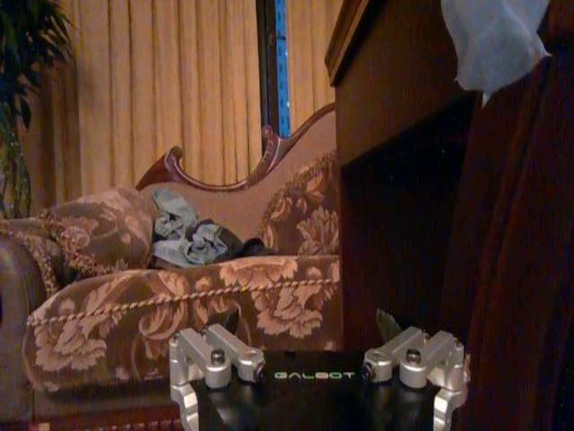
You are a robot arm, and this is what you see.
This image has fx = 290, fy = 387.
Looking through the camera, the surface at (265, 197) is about 1.76m away.
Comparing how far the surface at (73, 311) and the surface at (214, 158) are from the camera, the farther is the surface at (214, 158).
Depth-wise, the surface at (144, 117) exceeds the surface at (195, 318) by 1.55m.
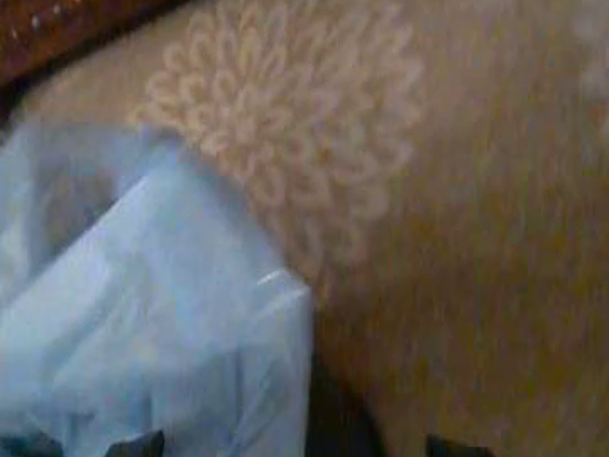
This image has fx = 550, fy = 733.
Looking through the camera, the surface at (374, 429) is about 0.51m away.
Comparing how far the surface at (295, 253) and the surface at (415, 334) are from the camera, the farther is the surface at (295, 253).
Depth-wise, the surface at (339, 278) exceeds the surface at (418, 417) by 0.09m.
